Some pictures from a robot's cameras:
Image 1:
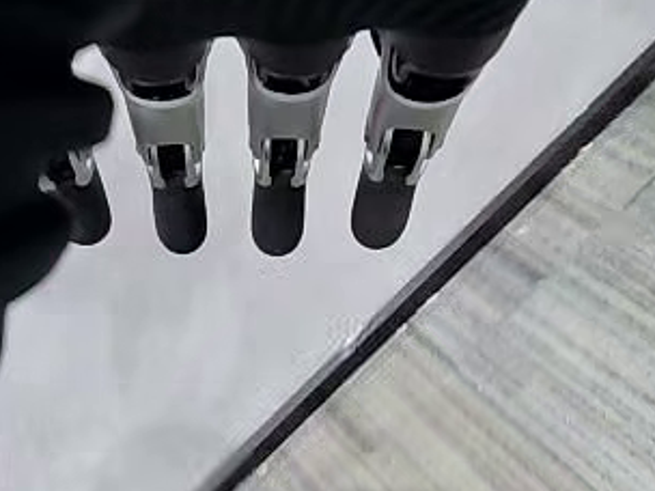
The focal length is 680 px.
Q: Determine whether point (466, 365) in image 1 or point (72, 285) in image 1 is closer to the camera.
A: point (72, 285) in image 1
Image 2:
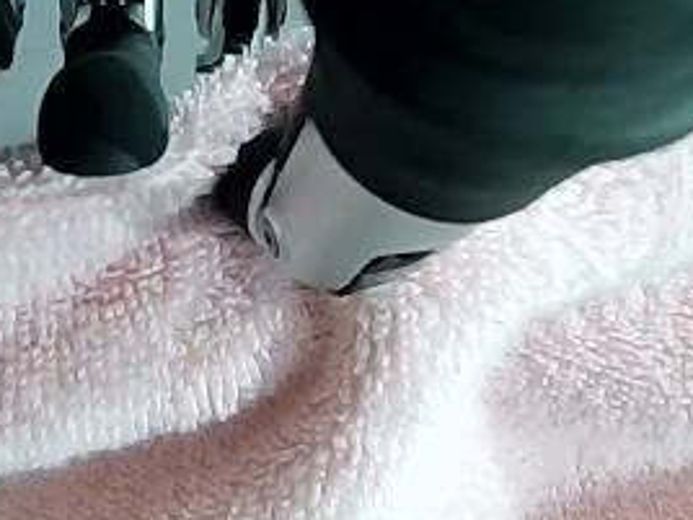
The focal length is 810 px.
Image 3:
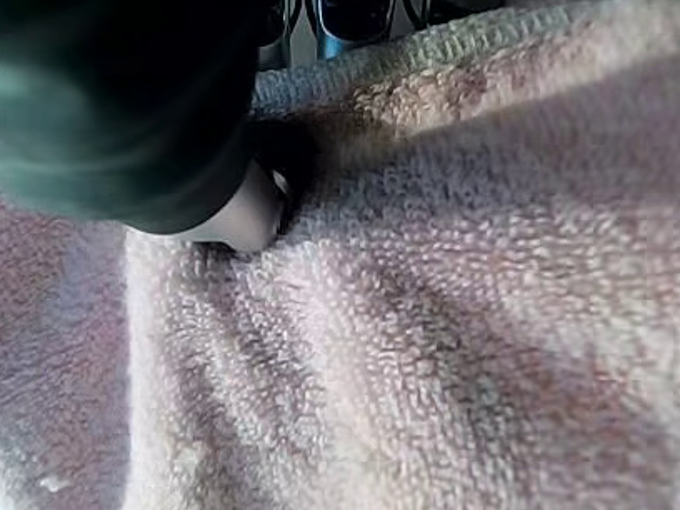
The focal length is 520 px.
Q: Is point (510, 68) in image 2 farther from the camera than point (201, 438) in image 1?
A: No
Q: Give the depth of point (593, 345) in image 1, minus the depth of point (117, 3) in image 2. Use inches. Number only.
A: 21.7
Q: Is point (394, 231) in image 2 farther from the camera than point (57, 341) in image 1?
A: No
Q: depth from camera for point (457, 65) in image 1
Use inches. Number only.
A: 4.4
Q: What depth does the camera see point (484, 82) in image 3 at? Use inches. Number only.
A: 3.4
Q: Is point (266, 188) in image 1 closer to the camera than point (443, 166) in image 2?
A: No
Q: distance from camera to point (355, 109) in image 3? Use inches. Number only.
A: 3.5
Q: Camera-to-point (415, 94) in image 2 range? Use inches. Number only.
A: 2.9
